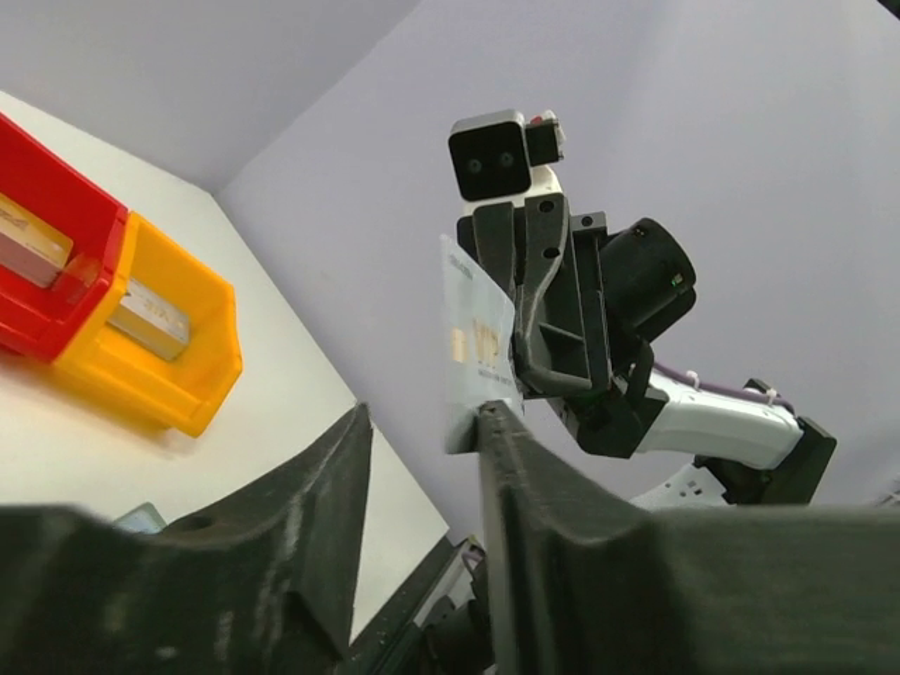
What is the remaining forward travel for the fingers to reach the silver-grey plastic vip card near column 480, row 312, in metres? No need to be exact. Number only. 0.03
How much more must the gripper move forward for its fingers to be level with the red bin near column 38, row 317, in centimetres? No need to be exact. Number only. 17
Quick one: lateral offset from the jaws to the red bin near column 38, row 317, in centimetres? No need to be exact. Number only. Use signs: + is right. -27
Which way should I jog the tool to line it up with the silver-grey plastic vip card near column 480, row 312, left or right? right
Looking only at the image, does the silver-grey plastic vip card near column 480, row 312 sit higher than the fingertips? yes
